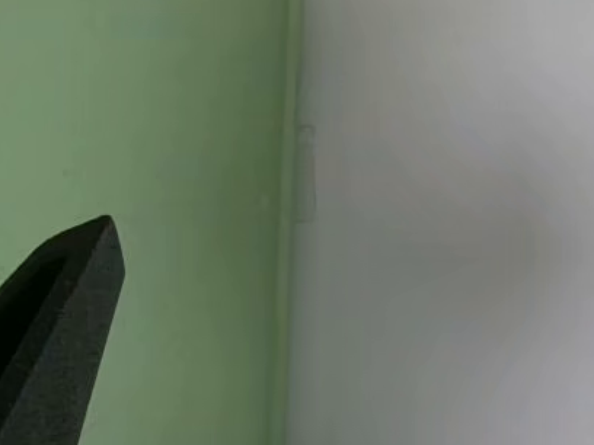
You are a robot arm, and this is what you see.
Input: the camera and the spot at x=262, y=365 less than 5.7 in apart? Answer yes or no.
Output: No
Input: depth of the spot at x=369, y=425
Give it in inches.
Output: About 11.2 in
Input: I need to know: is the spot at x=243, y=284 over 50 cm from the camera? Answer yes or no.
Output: No
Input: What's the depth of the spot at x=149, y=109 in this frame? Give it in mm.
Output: About 319 mm
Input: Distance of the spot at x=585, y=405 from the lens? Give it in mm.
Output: About 267 mm
